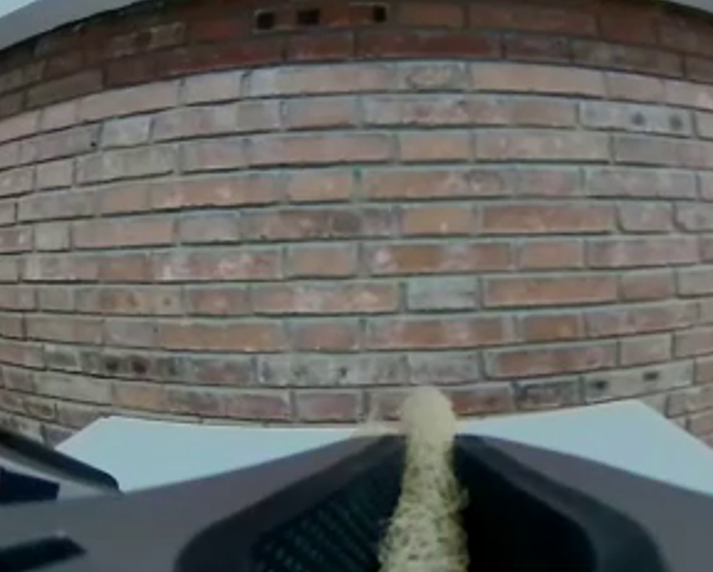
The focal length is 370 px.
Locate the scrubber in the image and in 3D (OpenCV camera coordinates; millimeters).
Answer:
(409, 563), at (11, 76, 90)

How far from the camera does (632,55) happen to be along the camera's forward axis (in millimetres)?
471

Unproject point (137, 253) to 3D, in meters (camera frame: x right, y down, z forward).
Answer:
(-0.381, -0.049, 0.624)

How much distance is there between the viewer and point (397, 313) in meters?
0.581

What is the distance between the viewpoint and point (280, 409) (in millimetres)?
623

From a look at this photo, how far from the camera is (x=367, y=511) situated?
0.093m

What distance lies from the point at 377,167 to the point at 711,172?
62.2 cm

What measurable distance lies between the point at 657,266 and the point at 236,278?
0.712m

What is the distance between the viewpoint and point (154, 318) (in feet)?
2.078

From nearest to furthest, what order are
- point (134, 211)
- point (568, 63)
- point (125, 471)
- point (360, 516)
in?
1. point (360, 516)
2. point (125, 471)
3. point (568, 63)
4. point (134, 211)

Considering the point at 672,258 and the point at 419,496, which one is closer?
the point at 419,496

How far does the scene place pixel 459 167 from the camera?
54.1 cm

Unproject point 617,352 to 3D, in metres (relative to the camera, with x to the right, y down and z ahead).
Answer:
(0.441, 0.125, 0.542)

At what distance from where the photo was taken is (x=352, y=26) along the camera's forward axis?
532mm

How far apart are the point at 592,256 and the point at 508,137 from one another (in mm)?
241

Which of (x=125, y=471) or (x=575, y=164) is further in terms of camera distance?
(x=575, y=164)

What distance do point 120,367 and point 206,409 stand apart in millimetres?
185

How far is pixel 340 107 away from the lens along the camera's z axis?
553 millimetres
